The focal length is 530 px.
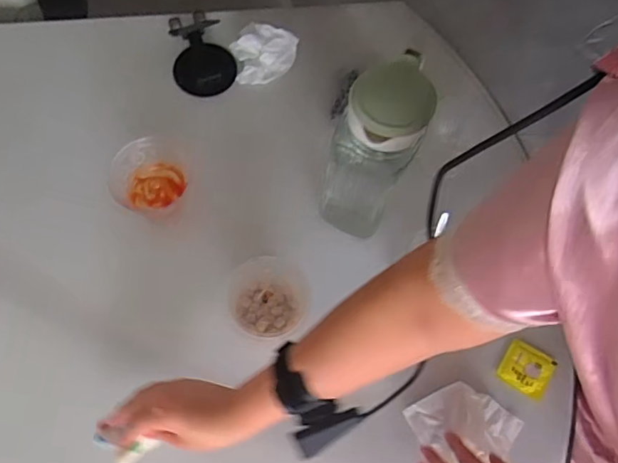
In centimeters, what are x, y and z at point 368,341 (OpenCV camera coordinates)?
(4.9, 9.4, 44.5)

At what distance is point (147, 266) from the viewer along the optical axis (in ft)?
2.200

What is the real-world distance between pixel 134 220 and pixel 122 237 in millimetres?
27

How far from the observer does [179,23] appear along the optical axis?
0.800 metres

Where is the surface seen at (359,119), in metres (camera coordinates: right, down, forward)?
(0.044, -0.098, 0.493)

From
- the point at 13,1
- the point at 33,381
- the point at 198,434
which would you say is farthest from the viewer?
the point at 13,1

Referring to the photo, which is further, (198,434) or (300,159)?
(300,159)

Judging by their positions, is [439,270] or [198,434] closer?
[439,270]

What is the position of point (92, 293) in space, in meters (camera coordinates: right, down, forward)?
(-0.277, 0.079, 0.652)

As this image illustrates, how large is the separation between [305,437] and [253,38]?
1.820 feet

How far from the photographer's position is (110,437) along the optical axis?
54.2 centimetres

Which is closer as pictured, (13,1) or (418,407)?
(418,407)

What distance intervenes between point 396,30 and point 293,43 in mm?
172

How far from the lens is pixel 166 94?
752 millimetres

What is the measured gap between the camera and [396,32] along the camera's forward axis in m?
0.852

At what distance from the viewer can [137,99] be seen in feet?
2.407

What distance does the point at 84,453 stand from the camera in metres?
0.530

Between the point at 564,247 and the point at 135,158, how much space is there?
509mm

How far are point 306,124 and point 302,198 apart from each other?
12.4 cm

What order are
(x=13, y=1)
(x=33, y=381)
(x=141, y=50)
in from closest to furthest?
(x=33, y=381) → (x=141, y=50) → (x=13, y=1)

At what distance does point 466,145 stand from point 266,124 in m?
0.273

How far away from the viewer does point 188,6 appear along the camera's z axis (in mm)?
1566

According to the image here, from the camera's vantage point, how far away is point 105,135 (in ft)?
2.298
